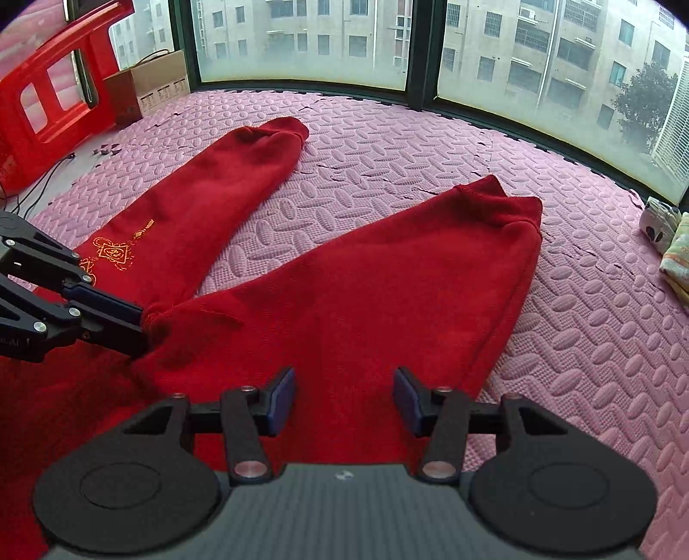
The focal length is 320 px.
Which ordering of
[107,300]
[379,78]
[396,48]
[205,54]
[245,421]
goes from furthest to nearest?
[205,54]
[379,78]
[396,48]
[107,300]
[245,421]

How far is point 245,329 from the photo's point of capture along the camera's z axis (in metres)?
0.179

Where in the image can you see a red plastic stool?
(47, 86)

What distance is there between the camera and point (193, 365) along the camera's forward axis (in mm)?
160

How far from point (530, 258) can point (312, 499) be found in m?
0.219

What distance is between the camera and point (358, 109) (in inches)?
18.15

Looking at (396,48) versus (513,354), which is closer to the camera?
(513,354)

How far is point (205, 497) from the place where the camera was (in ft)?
0.144

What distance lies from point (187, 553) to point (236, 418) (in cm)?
4.7

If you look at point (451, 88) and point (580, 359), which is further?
point (451, 88)

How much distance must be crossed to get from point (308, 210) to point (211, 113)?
39.3cm

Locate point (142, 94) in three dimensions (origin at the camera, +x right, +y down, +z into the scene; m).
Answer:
(-0.460, -0.465, 0.509)

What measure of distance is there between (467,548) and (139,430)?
7.9 cm

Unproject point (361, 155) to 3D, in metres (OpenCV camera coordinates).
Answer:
(0.020, -0.166, 0.348)

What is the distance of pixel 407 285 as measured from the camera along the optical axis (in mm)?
198

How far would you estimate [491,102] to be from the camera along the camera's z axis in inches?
17.96

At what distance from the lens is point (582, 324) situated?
0.196 meters

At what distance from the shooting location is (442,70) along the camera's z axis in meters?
0.449
